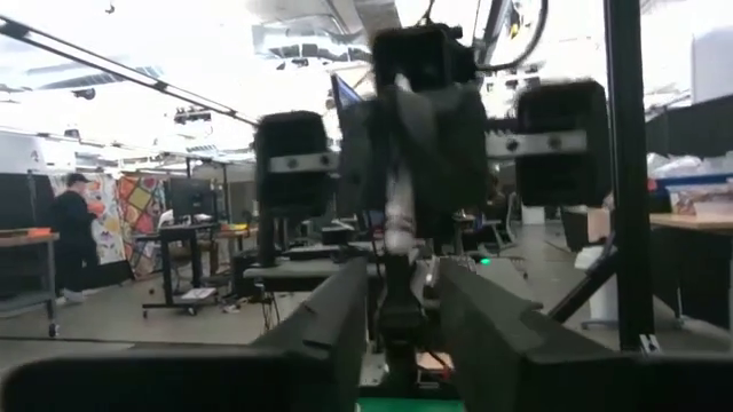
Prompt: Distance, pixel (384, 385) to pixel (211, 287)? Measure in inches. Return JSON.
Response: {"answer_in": 169.4}

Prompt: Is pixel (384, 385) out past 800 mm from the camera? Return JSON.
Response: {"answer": false}

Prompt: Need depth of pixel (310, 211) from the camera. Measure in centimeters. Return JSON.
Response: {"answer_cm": 21.7}

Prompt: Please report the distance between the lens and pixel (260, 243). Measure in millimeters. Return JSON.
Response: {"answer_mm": 1094}

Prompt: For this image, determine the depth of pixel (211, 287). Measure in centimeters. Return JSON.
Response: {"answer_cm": 440.7}

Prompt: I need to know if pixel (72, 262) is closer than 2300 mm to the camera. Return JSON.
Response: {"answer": false}

